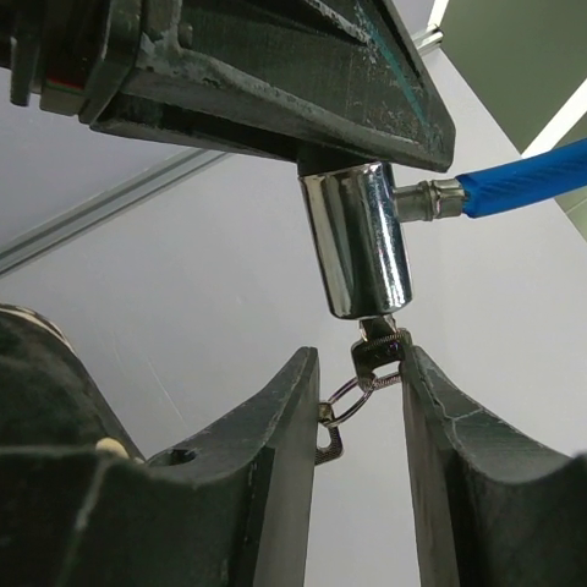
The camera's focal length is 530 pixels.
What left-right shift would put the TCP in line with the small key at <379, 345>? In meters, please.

0.005 metres right

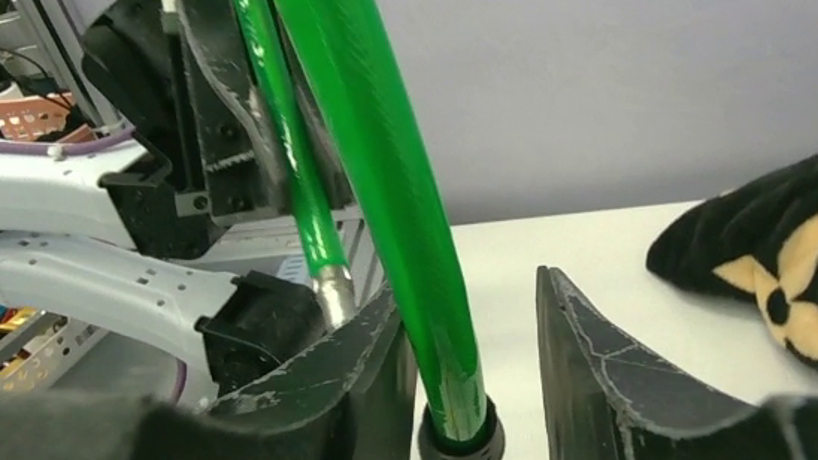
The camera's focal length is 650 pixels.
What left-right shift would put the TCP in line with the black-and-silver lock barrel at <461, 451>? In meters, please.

0.003 metres left

